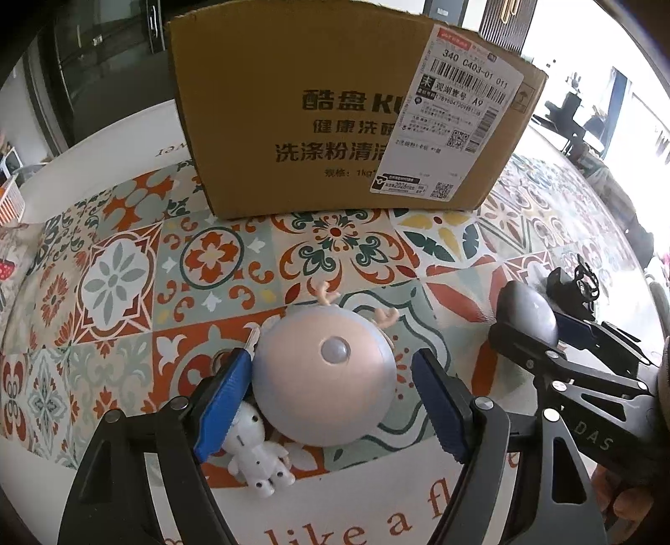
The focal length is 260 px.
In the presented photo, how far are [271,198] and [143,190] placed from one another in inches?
6.34

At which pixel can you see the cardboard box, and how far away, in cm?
(335, 117), 12.1 cm

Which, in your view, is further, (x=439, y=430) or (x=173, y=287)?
(x=173, y=287)

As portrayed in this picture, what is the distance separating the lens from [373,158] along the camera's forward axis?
0.149 meters

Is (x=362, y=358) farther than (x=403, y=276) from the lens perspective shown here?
No

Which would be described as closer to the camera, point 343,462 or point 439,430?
point 439,430

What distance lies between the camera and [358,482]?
10.8 centimetres

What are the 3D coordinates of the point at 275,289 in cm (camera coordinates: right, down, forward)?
(-3.5, 0.2, 15.9)

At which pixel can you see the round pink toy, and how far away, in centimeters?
[324, 373], 10.5 centimeters

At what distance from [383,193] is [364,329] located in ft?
0.351

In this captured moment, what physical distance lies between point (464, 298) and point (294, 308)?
4.67 inches

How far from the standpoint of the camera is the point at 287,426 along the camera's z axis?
0.336 feet

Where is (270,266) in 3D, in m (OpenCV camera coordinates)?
(-0.041, -0.013, 0.167)

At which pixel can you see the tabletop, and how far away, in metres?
[125, 293], 0.146 metres

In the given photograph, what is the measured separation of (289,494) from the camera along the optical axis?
10.1 centimetres

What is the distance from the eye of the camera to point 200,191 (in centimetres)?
19.9

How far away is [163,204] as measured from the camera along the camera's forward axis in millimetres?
190

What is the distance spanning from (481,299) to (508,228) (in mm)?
105

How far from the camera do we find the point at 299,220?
189 millimetres

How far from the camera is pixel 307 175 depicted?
15.6 cm
